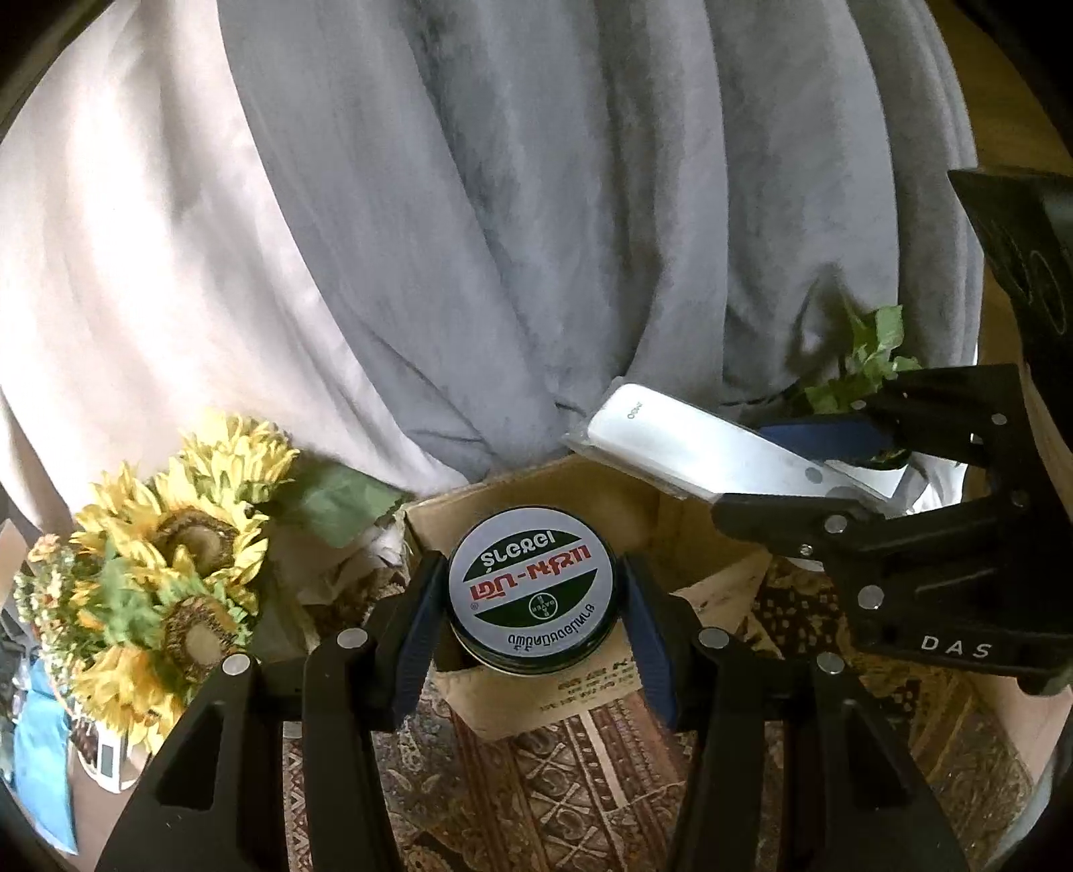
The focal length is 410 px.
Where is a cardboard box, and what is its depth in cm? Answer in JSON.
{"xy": [493, 694], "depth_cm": 20.9}
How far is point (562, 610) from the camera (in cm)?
9.5
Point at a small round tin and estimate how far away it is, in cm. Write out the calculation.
Position in the image: (530, 579)
Edges: (448, 590), (616, 590)
Apparent span = 616 − 448 = 168 px
True span ≈ 4.2 cm
Depth = focal length × true span / apparent span = 410 × 4.2 / 168 = 10.2 cm
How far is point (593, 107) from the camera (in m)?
0.214
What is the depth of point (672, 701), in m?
0.064
